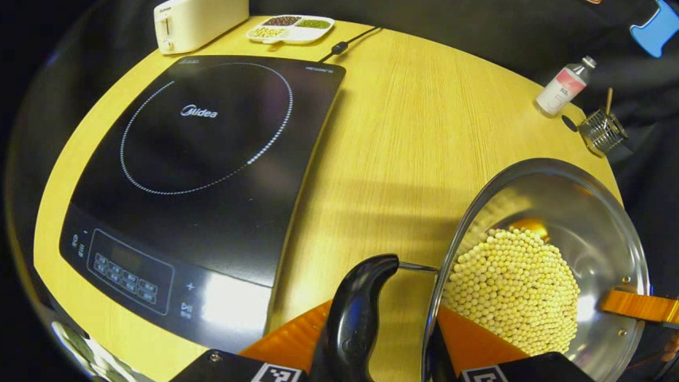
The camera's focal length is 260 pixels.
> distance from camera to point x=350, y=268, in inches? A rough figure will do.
Roughly 8 inches from the viewpoint.
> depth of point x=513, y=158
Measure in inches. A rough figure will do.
Estimated at 12 inches.
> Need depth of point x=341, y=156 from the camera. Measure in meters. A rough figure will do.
Its depth is about 0.27 meters.
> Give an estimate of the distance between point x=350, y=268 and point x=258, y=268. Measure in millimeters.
Estimated: 86 millimeters.
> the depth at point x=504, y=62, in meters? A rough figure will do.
About 0.43 meters from the camera.
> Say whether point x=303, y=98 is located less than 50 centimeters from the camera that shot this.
Yes.
